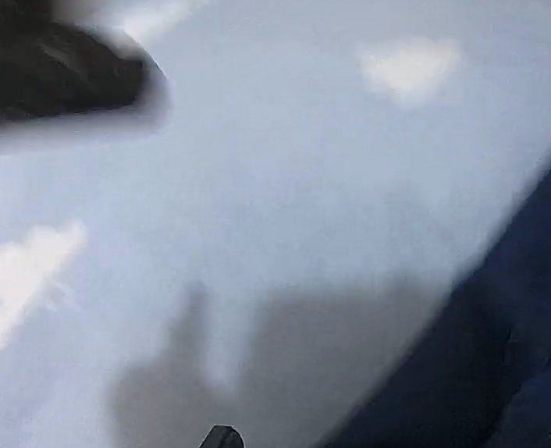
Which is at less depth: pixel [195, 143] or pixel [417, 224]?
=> Pixel [417, 224].
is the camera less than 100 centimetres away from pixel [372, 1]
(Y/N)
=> Y.
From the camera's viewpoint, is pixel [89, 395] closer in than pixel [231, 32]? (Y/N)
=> Y.
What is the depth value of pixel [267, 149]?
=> 30.9 centimetres.
